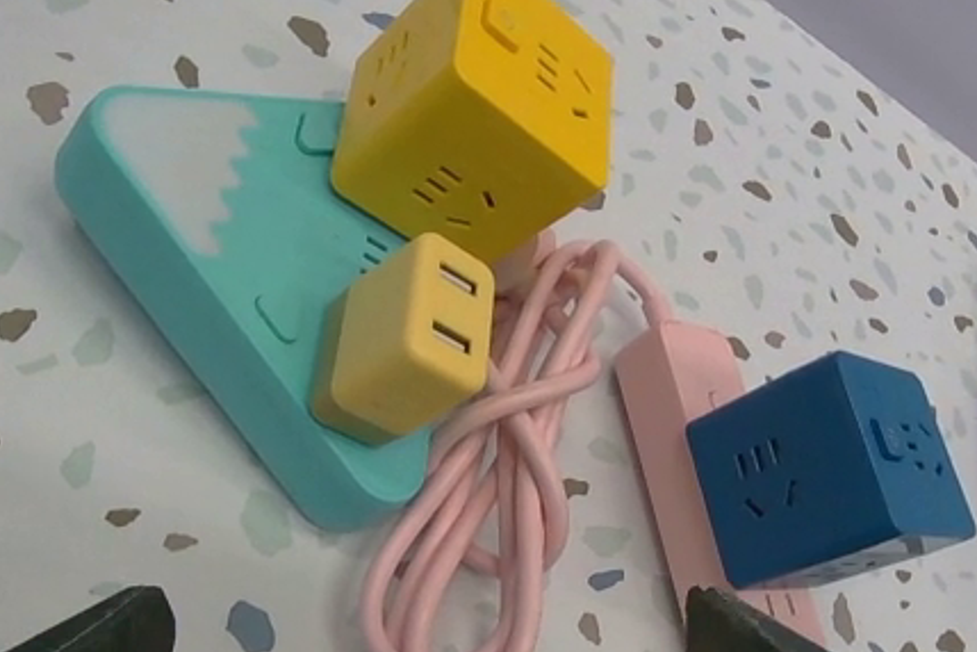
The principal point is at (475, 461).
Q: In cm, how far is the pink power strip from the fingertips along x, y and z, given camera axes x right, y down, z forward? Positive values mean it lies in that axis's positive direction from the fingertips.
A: [8.2, -5.5, 17.0]
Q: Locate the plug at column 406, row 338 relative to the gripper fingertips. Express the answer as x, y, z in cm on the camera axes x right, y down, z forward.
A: [-0.8, -5.3, 5.9]
